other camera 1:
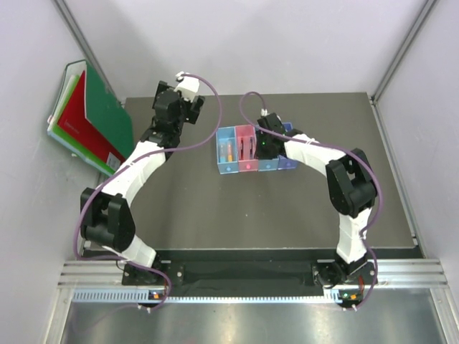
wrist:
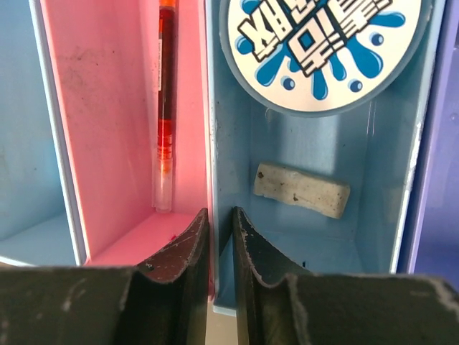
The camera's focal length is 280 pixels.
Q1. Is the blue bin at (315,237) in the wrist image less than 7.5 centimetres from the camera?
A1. no

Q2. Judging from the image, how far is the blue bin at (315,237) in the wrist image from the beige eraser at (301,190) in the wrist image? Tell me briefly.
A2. Straight line: 3.3 centimetres.

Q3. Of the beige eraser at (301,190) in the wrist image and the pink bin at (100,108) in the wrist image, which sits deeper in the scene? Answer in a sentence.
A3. The beige eraser is further away.

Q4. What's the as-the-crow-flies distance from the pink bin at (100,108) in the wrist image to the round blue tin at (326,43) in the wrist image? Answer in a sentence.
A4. I'd say 11.3 centimetres.

